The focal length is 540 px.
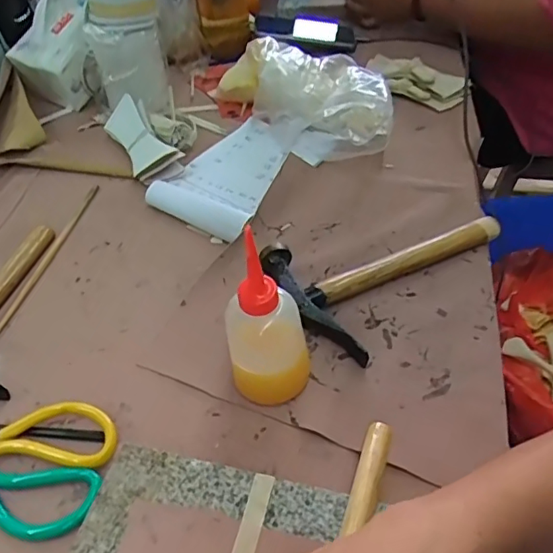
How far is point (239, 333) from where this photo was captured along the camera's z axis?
1.380ft

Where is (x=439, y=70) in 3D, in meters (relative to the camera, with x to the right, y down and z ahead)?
(0.233, -0.294, 0.768)

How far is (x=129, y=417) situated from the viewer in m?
0.458

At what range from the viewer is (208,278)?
1.797 ft

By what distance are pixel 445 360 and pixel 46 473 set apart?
0.341m

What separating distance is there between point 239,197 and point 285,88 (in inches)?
6.48

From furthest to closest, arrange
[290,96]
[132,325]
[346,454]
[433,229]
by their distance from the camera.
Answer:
1. [290,96]
2. [433,229]
3. [132,325]
4. [346,454]

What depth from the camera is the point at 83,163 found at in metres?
0.709

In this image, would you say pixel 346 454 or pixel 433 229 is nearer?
pixel 346 454

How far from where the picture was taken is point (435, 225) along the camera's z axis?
588 millimetres

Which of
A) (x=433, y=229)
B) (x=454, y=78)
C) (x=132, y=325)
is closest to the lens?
(x=132, y=325)

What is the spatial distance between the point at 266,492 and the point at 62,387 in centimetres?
21.9

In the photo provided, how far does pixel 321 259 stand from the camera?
0.567 m

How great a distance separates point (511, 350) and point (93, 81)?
71.4 centimetres

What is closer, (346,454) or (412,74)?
(346,454)

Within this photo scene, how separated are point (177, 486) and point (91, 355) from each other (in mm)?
173

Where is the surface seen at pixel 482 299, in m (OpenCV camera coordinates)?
(0.196, 0.022, 0.511)

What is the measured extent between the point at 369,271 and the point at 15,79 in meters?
0.584

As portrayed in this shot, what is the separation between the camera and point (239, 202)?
62.1 cm

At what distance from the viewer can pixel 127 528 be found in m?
0.371

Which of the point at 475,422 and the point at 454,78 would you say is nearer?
the point at 475,422

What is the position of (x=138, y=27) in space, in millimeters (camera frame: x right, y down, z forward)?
(-178, -321, 697)

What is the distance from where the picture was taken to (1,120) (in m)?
0.728
